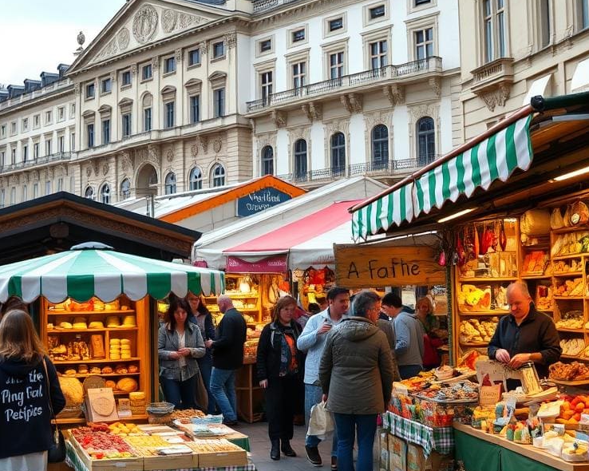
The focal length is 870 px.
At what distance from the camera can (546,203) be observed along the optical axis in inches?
384

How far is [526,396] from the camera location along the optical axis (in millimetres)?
6635

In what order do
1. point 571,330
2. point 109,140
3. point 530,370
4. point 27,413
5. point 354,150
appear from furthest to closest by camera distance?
point 109,140 → point 354,150 → point 571,330 → point 530,370 → point 27,413

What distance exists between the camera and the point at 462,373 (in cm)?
835

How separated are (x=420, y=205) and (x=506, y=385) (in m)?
1.66

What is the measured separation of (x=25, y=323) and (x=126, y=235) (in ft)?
17.3

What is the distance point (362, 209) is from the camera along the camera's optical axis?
9.93m

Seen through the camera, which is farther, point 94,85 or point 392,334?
point 94,85

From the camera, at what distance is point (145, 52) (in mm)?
49015

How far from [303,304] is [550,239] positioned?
726 cm

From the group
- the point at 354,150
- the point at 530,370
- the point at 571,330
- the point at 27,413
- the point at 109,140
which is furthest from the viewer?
the point at 109,140

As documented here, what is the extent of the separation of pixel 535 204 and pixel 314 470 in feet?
12.7

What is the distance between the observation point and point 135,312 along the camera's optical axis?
9.52 metres

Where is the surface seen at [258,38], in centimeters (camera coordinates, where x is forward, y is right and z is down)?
(4317, -177, -983)

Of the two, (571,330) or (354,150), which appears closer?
(571,330)

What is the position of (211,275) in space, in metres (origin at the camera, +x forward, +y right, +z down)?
(7.94, -0.76, 0.37)

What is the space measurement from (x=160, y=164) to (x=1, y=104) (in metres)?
29.1

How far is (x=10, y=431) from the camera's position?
214 inches

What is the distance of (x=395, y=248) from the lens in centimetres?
1090

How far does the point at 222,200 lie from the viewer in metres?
18.8

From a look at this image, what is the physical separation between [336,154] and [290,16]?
24.1ft

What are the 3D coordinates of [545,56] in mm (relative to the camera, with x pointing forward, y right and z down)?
(17535, 5109, -3646)
